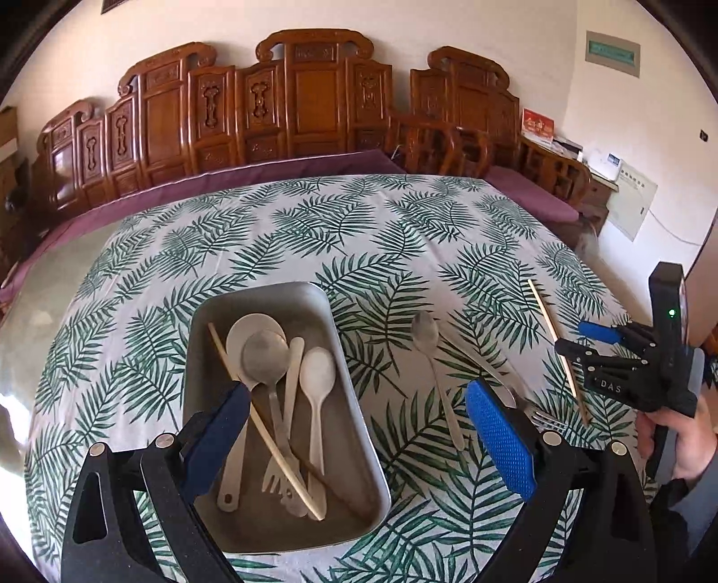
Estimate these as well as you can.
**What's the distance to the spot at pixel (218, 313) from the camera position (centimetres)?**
about 23.0 centimetres

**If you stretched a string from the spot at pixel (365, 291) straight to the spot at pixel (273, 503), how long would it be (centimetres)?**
about 23.7 centimetres

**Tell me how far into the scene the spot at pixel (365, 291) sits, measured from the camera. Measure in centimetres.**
about 31.6 centimetres

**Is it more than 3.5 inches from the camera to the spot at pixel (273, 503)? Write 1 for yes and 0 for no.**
1

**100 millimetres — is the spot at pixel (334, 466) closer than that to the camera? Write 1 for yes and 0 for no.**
0

